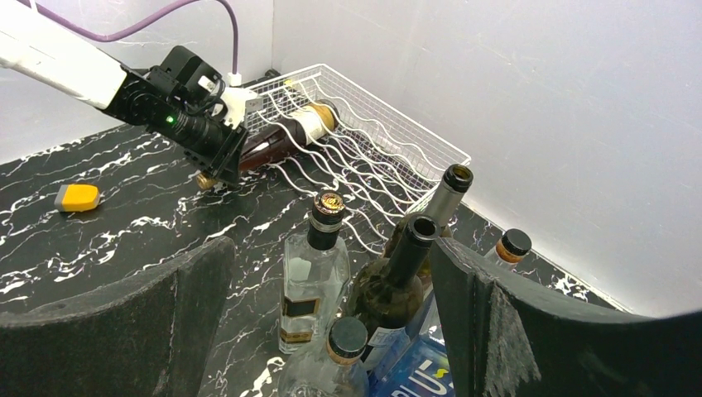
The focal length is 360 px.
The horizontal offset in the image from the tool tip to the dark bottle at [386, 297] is 0.042 m right.
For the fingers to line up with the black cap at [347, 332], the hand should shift 0.005 m right.
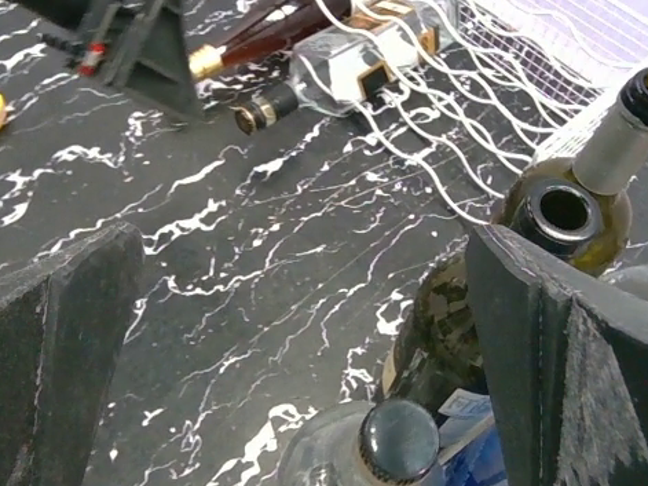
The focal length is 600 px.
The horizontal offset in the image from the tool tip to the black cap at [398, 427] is 0.029 m right.
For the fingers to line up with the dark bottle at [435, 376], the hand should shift 0.060 m right.
